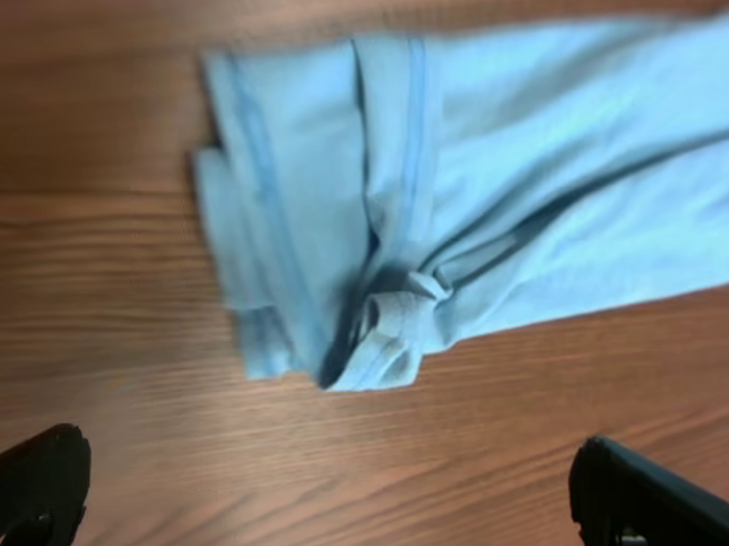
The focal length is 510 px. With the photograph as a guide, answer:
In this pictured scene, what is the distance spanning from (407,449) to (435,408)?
29 mm

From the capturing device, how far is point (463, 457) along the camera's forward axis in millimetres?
302

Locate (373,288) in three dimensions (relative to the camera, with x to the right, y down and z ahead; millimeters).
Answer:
(4, 7, 230)

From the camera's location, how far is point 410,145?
0.221 metres

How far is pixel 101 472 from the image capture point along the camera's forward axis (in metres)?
0.231

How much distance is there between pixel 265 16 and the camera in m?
0.189

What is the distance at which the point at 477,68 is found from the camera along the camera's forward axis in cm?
22.1

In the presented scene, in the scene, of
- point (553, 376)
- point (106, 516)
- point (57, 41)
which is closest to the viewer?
point (57, 41)

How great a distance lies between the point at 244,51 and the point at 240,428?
171 millimetres

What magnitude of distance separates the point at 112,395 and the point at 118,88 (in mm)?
130

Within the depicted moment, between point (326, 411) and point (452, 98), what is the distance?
161 millimetres

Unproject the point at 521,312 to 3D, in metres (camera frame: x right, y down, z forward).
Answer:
(0.081, 0.020, 0.270)

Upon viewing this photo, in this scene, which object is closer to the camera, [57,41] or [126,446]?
[57,41]

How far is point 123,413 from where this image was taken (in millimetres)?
225

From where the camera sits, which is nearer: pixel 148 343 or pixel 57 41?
pixel 57 41

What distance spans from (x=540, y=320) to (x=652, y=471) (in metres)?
0.207

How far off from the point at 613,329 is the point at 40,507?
0.299 m

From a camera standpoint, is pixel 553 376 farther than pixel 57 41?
Yes

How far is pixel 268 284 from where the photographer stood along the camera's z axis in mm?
224

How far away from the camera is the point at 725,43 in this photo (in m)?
0.248

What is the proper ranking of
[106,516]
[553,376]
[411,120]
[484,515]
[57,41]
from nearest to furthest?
1. [57,41]
2. [411,120]
3. [106,516]
4. [553,376]
5. [484,515]

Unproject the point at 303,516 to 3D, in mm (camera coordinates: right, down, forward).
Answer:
(-34, 134, 279)

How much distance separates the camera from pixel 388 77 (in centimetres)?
20.8
